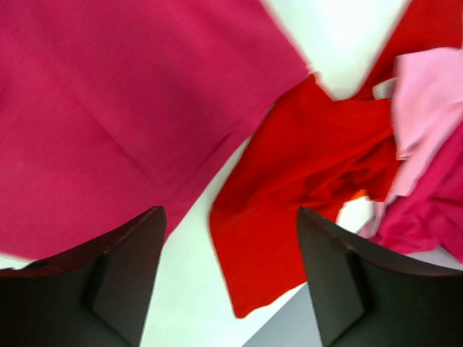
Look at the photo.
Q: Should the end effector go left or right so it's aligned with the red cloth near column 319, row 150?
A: Right
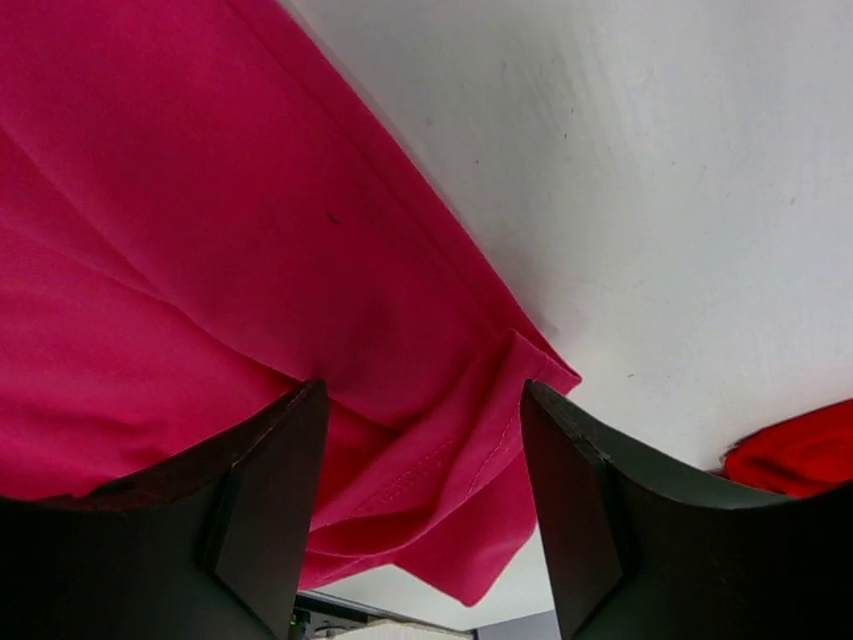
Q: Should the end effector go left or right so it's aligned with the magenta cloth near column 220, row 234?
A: Left
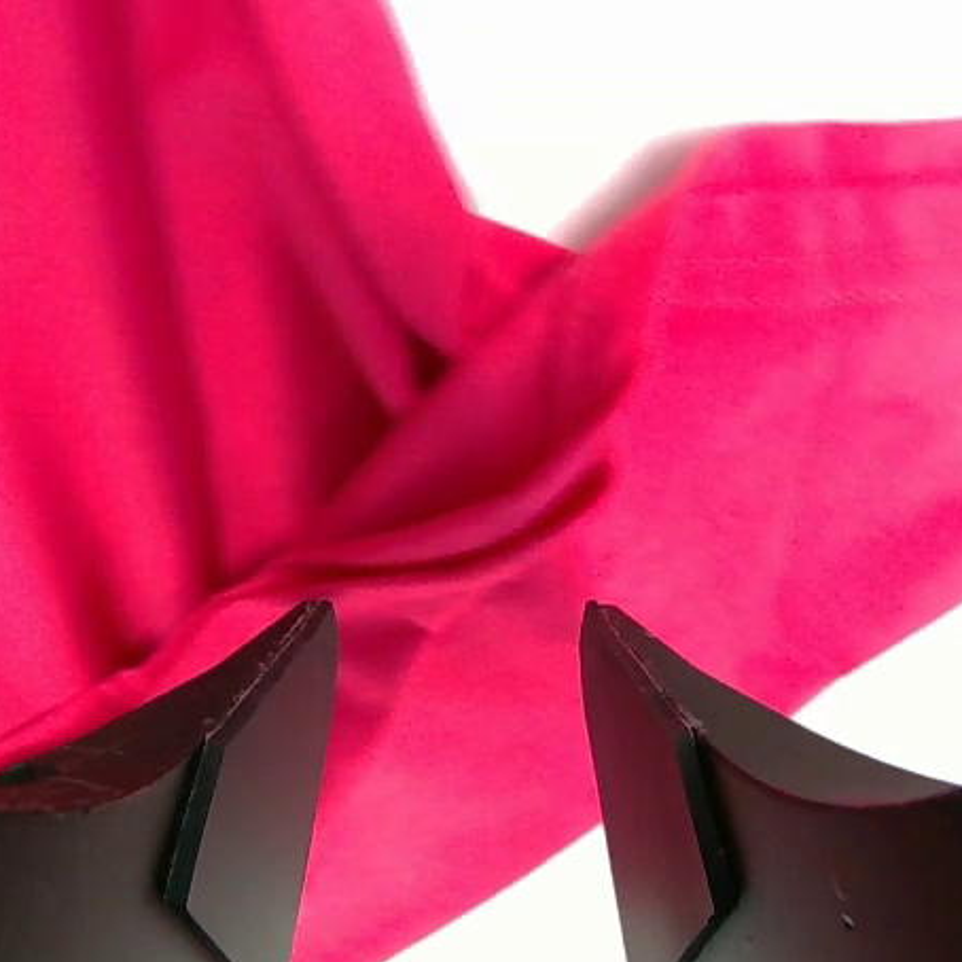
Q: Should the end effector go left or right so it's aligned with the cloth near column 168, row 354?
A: Left
